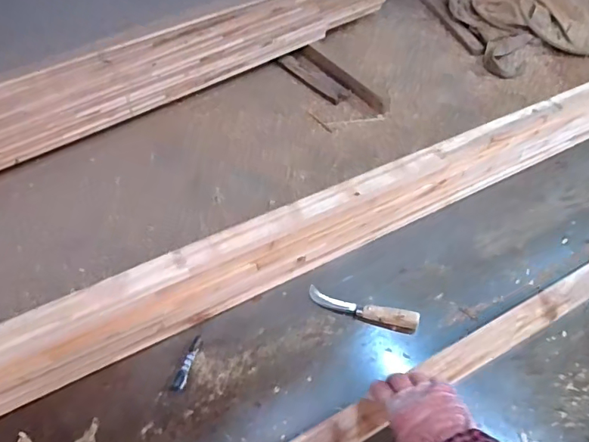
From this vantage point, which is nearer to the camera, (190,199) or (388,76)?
(190,199)

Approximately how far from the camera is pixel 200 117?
2.382 metres

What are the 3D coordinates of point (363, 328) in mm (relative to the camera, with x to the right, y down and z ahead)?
(106, 165, 764)

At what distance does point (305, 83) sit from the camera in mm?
2501

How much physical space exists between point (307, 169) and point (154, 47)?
0.932m

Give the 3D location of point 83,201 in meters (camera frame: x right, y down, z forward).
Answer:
(-0.852, -0.078, 2.034)

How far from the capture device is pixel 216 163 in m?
2.165

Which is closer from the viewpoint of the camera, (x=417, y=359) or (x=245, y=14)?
(x=417, y=359)

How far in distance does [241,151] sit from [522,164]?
141.9 cm

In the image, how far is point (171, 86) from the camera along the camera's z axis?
2.379 metres

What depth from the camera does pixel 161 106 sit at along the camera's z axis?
2434mm

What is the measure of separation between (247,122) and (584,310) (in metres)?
1.787

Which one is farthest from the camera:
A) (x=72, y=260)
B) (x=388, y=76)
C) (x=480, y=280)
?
(x=388, y=76)

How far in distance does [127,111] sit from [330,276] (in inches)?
71.58

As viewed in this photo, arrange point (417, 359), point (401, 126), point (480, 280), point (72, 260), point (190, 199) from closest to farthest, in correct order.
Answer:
1. point (417, 359)
2. point (480, 280)
3. point (72, 260)
4. point (190, 199)
5. point (401, 126)

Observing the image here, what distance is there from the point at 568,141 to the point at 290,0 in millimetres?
2089

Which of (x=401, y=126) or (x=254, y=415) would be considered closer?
(x=254, y=415)

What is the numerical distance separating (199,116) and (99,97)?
448 millimetres

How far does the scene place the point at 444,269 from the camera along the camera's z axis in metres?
0.838

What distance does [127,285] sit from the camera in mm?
701

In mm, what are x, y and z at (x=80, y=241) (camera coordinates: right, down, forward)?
(-794, 77, 1869)

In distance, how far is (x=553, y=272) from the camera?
82.1cm

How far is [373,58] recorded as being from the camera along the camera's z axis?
8.897 feet
